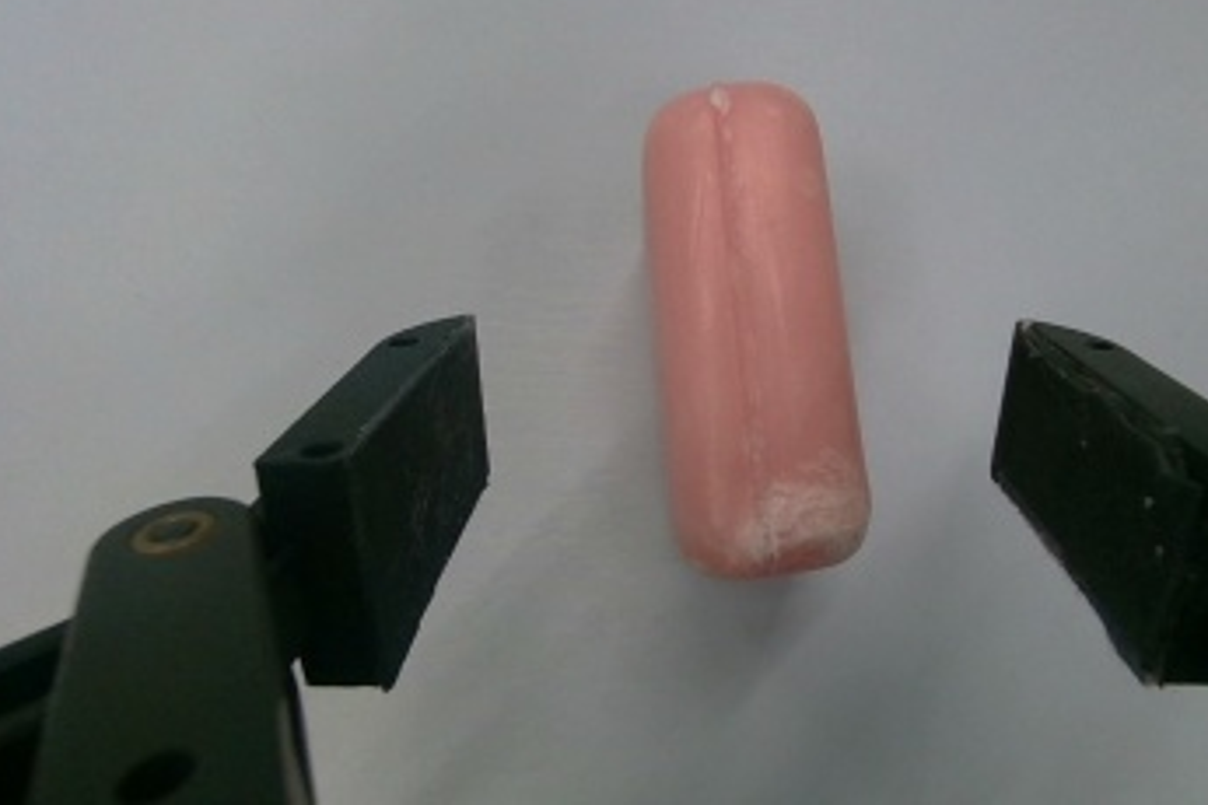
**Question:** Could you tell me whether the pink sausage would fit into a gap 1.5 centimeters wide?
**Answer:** No

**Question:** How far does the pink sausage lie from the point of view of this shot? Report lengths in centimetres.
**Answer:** Roughly 11.2 centimeters

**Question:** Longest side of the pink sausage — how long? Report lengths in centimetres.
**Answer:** Roughly 7.6 centimeters

